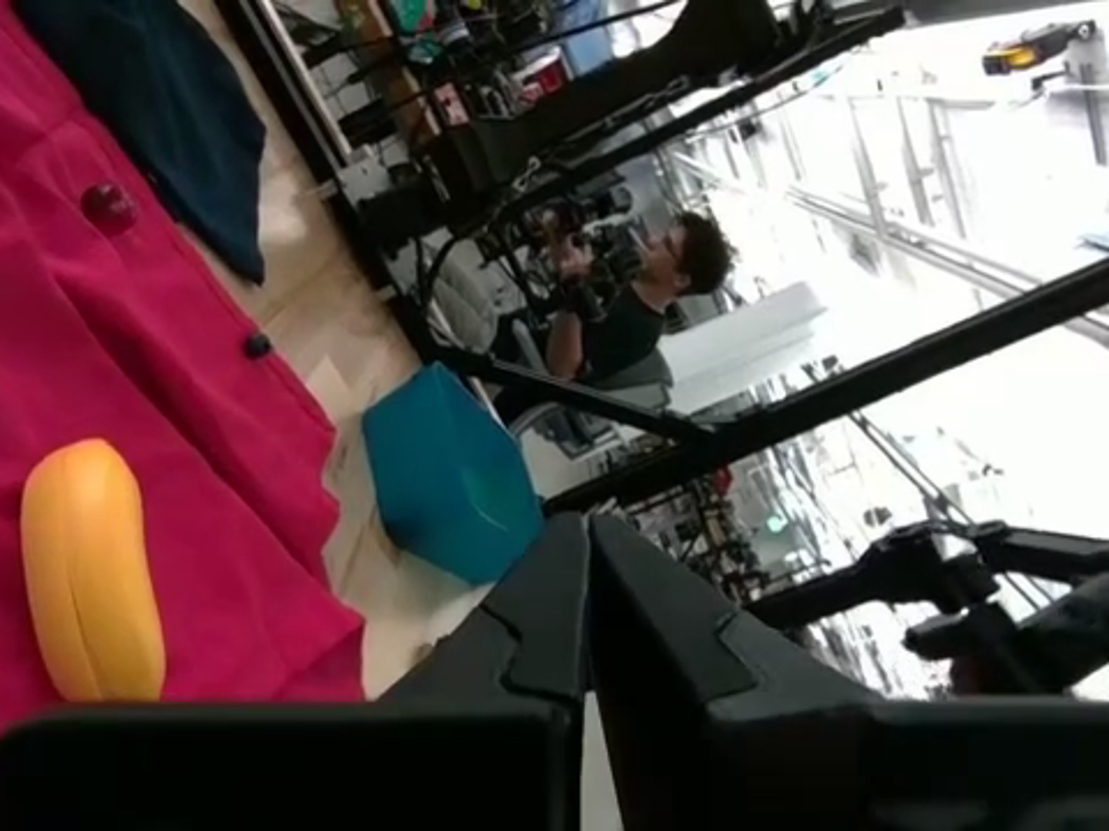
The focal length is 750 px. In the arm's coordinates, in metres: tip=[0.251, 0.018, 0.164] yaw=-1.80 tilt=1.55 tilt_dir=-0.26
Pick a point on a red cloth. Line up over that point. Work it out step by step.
Red cloth: at (3, 333)
Where the gripper would land: left of the picture
Error right in the picture ≈ -0.077 m (measured parallel to the ground, though from here the point appears right of the landing spot)
Error up in the picture ≈ 0.155 m
Picture right, in the arm's axes = (cos(yaw), sin(yaw)) = (cos(-1.80), sin(-1.80)) = (-0.227, -0.974)
Picture up, in the arm's axes = (-sin(yaw), cos(yaw)) = (0.974, -0.227)
Move = error right × picture right + error up × picture up = -0.077 × (-0.227, -0.974) + 0.155 × (0.974, -0.227) = (0.168, 0.040) m
New position = tip + move = (0.251, 0.018) + (0.168, 0.040) = (0.419, 0.058) m
Distance to move = √(0.168² + 0.040²) = 0.173 m
Lined up already (within 0.02 m)? 0.173 ≥ 0.02, so no
